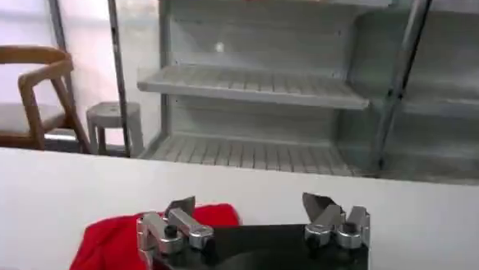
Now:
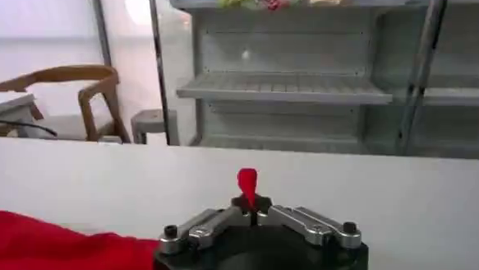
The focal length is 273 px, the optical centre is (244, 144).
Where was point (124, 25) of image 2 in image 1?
[80, 4]
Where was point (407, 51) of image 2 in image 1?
[387, 55]
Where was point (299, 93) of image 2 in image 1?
[274, 93]
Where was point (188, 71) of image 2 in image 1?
[154, 61]
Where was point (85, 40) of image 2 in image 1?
[35, 17]
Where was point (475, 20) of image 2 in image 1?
[454, 28]
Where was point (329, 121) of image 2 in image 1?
[302, 123]
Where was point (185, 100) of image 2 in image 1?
[149, 93]
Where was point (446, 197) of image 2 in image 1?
[455, 239]
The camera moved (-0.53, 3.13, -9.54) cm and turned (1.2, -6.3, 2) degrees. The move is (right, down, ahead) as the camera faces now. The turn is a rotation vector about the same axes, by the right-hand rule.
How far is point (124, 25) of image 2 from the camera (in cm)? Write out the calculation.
In image 1: (80, 4)
Lens distortion: small
Without the rotation = (80, 4) rotated by (-1.2, 6.3, -2) degrees = (116, 24)
Parallax in x = 116 − 124 = -8 px, too small to triangulate
Estimated depth ≈ 171.4 cm
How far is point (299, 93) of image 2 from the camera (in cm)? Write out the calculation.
In image 1: (274, 93)
Lens distortion: small
Without the rotation = (274, 93) rotated by (-1.2, 6.3, -2) degrees = (303, 96)
Parallax in x = 303 − 299 = 4 px, too small to triangulate
Estimated depth ≈ 113.2 cm
